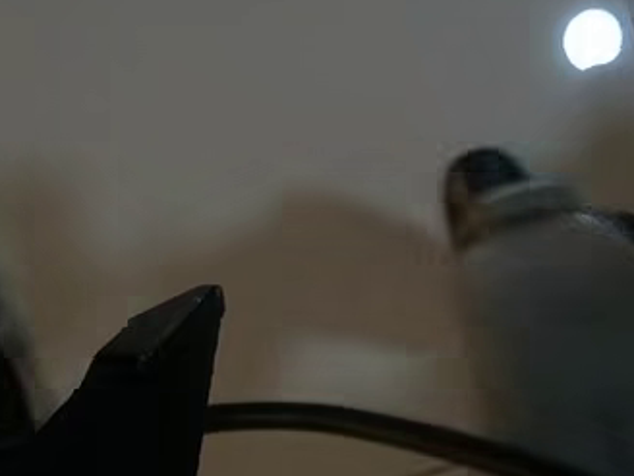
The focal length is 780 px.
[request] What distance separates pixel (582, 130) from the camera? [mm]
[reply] Close to 574 mm.
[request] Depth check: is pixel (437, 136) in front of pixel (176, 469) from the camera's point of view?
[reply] no
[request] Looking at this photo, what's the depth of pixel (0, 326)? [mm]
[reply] 615 mm, roughly.
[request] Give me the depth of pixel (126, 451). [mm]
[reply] Approximately 82 mm.
